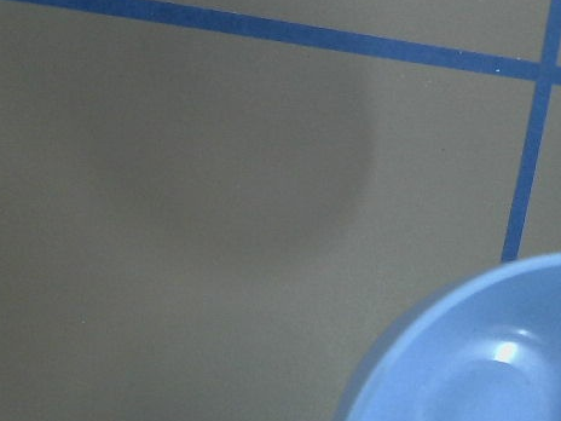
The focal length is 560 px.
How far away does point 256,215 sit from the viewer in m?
0.295

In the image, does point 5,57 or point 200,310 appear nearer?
point 5,57

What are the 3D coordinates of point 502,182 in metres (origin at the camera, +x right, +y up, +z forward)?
(0.124, 0.016, 0.314)

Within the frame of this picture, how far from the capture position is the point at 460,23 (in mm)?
291

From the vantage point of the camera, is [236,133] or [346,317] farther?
[346,317]

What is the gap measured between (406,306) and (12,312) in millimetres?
210

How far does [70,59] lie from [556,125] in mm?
259

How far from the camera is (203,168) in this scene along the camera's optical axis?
286 millimetres

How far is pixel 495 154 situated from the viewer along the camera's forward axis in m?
0.309

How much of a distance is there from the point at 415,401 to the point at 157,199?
0.159 meters

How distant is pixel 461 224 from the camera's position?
31.5cm

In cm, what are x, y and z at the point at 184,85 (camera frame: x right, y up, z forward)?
(-4.7, 6.2, 27.6)

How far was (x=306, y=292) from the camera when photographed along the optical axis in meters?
0.308

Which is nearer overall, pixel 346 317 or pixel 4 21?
pixel 4 21

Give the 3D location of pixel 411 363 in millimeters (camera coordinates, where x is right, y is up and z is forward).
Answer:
(45, -52, 193)

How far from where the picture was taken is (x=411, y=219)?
1.015 feet

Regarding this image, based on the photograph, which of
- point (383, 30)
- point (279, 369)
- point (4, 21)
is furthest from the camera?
point (279, 369)

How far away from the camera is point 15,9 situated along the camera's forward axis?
25.7 centimetres

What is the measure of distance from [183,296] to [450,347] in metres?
0.151

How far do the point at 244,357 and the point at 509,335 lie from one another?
0.156 m

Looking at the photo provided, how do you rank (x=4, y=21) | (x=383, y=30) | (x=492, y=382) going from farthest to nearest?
(x=383, y=30), (x=4, y=21), (x=492, y=382)

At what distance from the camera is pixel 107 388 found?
30.1 centimetres

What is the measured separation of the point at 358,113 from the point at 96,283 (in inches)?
6.37
